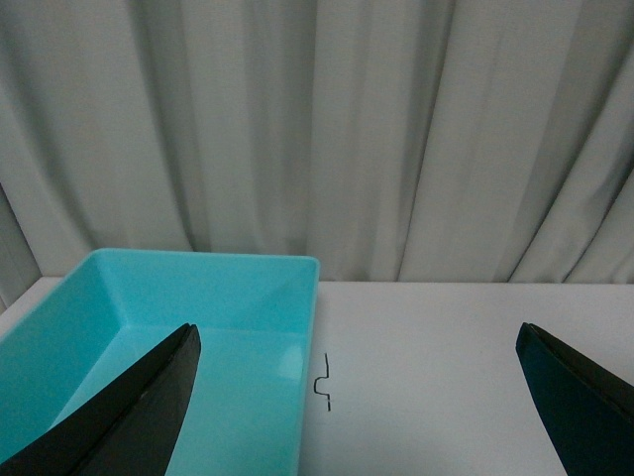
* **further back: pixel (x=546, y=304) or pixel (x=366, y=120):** pixel (x=546, y=304)
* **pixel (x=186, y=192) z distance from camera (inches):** 18.9
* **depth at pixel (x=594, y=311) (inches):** 19.8
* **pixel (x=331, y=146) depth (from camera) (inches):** 17.0
